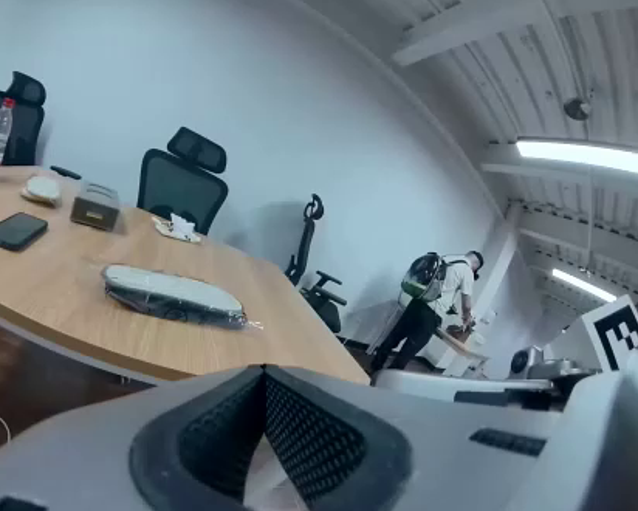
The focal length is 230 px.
- Are the camera and the spot at pixel [432, 217] less than 100 centimetres apart? Yes or no?
- no
- Depth estimate for the spot at pixel [53, 288], please. (in centimetres) No need to be exact. Write numbers in words.
- nineteen centimetres
- Work out how far the spot at pixel [330, 316] is from the camera's viewpoint. (in centimetres) No need to be exact. Write numbers in words.
- one hundred seventy centimetres
- Tell me the distance between the camera and the spot at pixel [302, 47]. (in centimetres) No need to be exact. Write numbers in words.
- one hundred fifty-four centimetres
- the depth at the spot at pixel [96, 251]? (in centimetres) No need to be exact. Write numbers in words.
- thirty-four centimetres
- What's the distance to the spot at pixel [290, 133] from the camera position? (in centimetres) No need to be exact. Write numbers in words.
- one hundred seventy-two centimetres
- Give me the depth of the spot at pixel [425, 200]. (in centimetres) No need to be exact. Write numbers in words.
- two hundred fifty-nine centimetres
- Could you work out the distance between the spot at pixel [330, 316] and the spot at pixel [432, 217]? (in centimetres) No need to be exact. Write numbers in words.
- one hundred eighty-three centimetres
